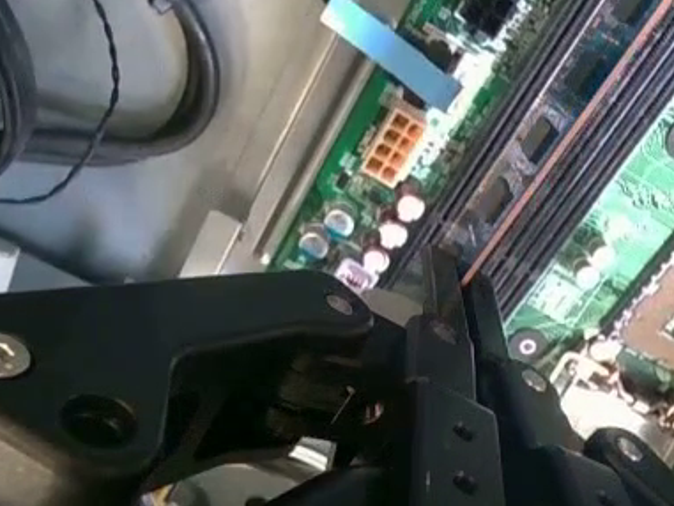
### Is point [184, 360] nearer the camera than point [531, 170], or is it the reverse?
Point [184, 360].

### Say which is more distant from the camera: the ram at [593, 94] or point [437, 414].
The ram at [593, 94] is farther.

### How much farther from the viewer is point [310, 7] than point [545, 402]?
Close to 7.6 cm.

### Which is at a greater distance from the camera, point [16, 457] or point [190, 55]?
Point [190, 55] is farther.

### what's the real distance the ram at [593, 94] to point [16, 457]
They're about 15.3 cm apart.

